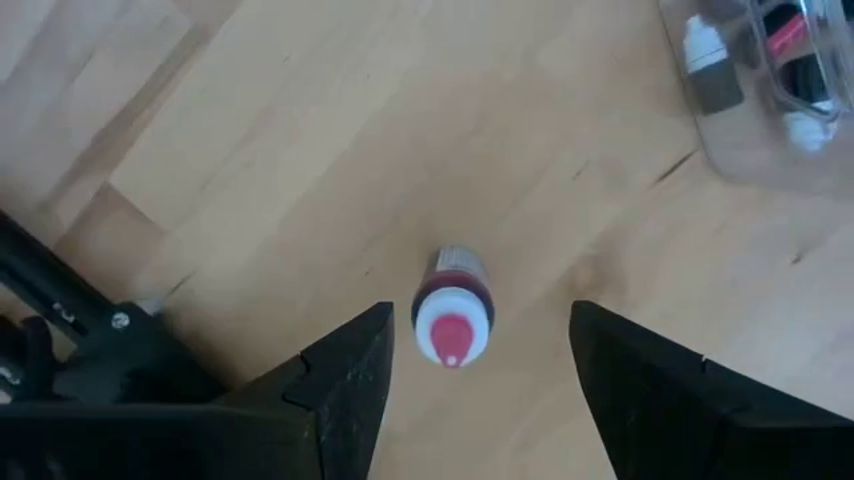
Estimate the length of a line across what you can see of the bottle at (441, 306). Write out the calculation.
Real size ~ 3.1 cm
Opposite edges: (412, 306), (493, 306)
Apparent size = 493 - 412 = 81 px
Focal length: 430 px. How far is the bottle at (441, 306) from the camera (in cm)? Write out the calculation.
Distance = focal length * real size / apparent size = 430 * 3.1 / 81 = 16.5 cm
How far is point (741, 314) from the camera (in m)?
0.251
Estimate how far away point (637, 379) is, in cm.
7.4
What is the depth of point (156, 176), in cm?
25.0
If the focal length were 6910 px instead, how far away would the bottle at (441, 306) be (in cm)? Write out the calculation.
Distance = focal length * real size / apparent size = 6910 * 3.1 / 81 = 264.5 cm
